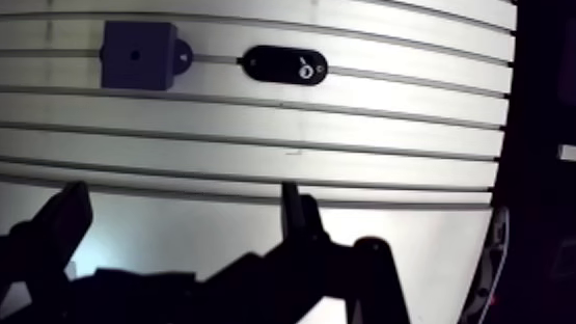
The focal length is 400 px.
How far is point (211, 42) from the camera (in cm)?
48.0
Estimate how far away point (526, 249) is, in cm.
155.2
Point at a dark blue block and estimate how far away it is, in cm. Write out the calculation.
Position in the image: (138, 49)
Opposite edges: (137, 88), (140, 21)
Span in pixels = sqrt((140 - 137)^2 + (88 - 21)^2) = 67 px
Real span: about 7.3 cm
Depth = focal length * real span / span in pixels = 400 * 7.3 / 67 = 43.6 cm
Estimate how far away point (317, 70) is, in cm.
48.3
